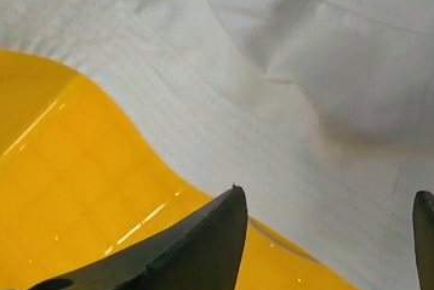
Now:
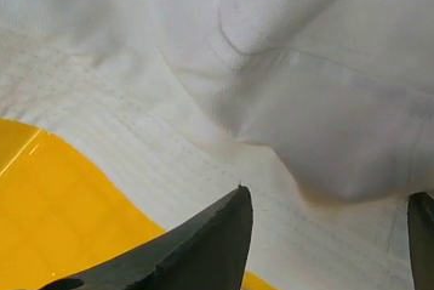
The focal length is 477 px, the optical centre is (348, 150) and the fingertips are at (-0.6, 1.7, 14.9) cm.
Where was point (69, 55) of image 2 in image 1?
out of view
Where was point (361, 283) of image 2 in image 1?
[368, 226]
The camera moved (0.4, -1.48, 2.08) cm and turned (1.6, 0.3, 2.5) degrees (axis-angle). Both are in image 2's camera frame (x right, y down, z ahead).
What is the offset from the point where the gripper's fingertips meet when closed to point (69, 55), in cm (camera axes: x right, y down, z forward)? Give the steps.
Same point in image 1: out of view, so can't triangulate
Estimated depth: about 16.7 cm
Right of the camera: about -9.9 cm
Down from the camera: about -3.4 cm
From the fingertips = (right, down, depth) - fingertips = (-9.9, -3.4, 16.7) - (-0.6, 1.7, 14.9) = (-9.3, -5.1, 1.8) cm
Would closing now pinch that exact spot? no
